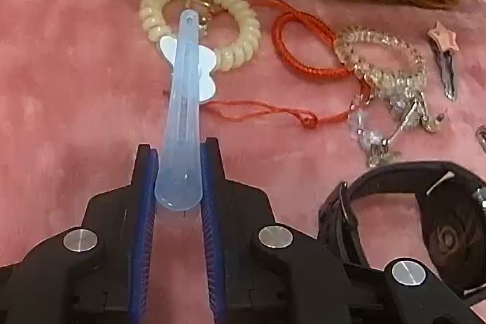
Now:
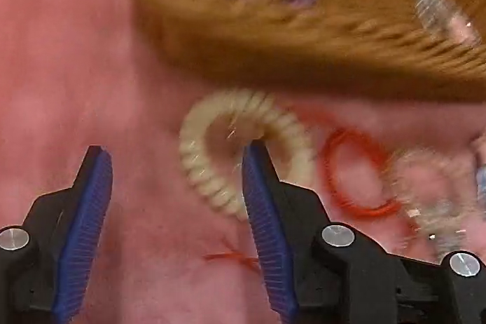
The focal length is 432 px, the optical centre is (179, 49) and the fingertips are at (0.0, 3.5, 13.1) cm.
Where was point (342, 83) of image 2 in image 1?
out of view
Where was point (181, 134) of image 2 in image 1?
[142, 5]
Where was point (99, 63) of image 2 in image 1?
out of view
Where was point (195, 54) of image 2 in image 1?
out of view
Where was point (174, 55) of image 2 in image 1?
out of view
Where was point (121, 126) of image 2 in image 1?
[92, 6]
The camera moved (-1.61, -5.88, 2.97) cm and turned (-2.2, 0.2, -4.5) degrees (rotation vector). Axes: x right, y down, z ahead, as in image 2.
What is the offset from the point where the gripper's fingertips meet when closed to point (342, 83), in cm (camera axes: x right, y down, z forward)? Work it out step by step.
In image 1: out of view, so can't triangulate
Estimated depth ≈ 18.9 cm
Right of the camera ≈ 7.5 cm
Down from the camera ≈ 1.6 cm
From the fingertips = (right, down, depth) − fingertips = (7.5, 1.6, 18.9) − (0.0, 3.5, 13.1) = (7.5, -1.9, 5.8) cm
Between the fingers? no
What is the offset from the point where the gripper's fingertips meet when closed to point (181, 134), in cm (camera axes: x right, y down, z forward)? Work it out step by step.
In image 1: (142, 5)
Lens distortion: small
Corrected for the turn = (142, 5) rotated by (2.2, -0.2, 4.5) degrees = (145, -15)
Parallax in y = -15 − 134 = -149 px
Pixels from centre = -15 − 49 = -64 px
Depth = (focal length × move down − pixels from centre × move ahead) ÷ parallax = (432 × (-5.88) − (-64) × 2.97) ÷ (-149) = (-2540.16 − (-190.08)) ÷ (-149) = -2350.08 ÷ (-149) = 15.8 cm
Right of the camera = (x − centre x) × depth ÷ focal length = (181 − 179) × 15.8 ÷ 432 = 0.1 cm
Down from the camera = (y − centre y) × depth ÷ focal length = (134 − 49) × 15.8 ÷ 432 = 3.1 cm
From the fingertips = (right, down, depth) − fingertips = (0.1, 3.1, 15.8) − (0.0, 3.5, 13.1) = (0.1, -0.4, 2.7) cm
Between the fingers? no
